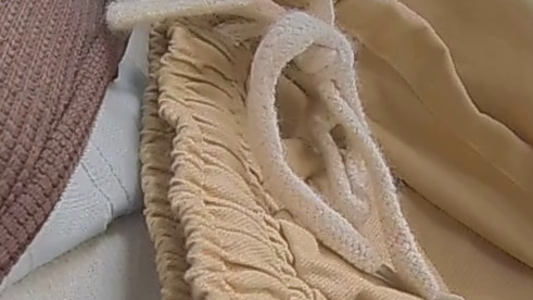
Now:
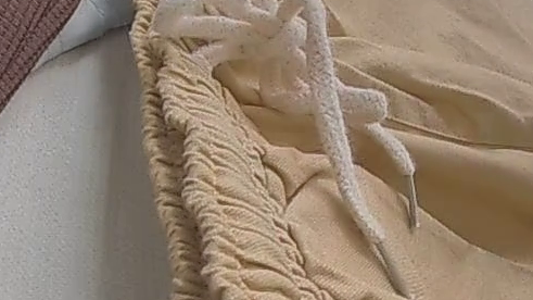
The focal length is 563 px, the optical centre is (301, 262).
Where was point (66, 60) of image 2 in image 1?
[38, 285]
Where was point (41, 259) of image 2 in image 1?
out of view
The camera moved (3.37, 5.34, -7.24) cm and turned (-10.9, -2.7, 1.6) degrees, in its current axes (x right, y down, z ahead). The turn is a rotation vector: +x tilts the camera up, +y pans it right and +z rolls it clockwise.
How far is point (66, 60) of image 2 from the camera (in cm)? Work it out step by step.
Same point in image 1: (38, 285)
Lens distortion: too large to triangulate
Estimated depth ≈ 17.1 cm
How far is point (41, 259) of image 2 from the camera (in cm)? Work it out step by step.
Same point in image 1: out of view, so can't triangulate
Estimated depth ≈ 14.3 cm
